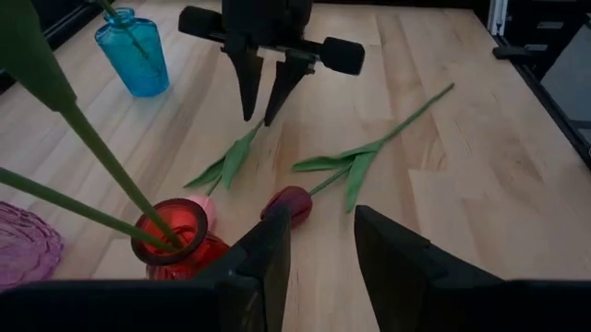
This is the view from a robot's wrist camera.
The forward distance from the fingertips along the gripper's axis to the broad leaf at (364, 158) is 21.3 centimeters.
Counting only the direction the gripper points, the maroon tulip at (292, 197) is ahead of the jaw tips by 14.6 centimeters.
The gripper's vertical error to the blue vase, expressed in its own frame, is 5.3 centimeters up.
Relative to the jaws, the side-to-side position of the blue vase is 21.0 centimeters left.
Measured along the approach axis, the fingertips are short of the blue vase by 29.8 centimeters.
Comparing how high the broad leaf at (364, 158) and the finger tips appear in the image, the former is higher.
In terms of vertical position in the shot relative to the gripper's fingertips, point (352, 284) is further down.
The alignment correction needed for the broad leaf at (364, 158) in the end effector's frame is 6.2 centimeters right and 4.5 centimeters down.
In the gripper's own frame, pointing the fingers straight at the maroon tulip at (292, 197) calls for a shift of 1.5 centimeters left and 6.0 centimeters down.
